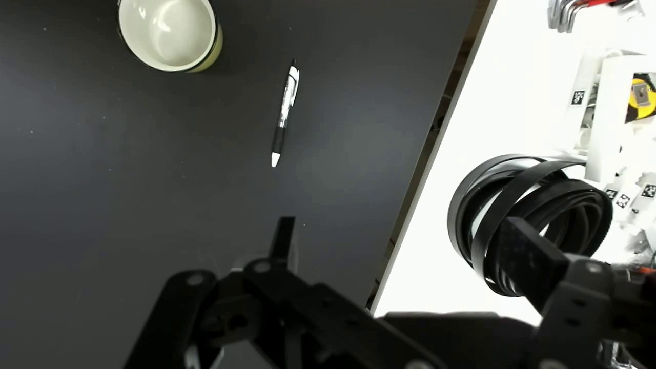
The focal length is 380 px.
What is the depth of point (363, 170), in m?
0.530
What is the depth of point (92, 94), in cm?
45.3
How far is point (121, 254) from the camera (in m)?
0.503
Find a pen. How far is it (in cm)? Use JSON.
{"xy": [294, 75], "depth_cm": 48.2}
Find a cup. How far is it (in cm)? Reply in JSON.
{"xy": [169, 28], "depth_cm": 39.0}
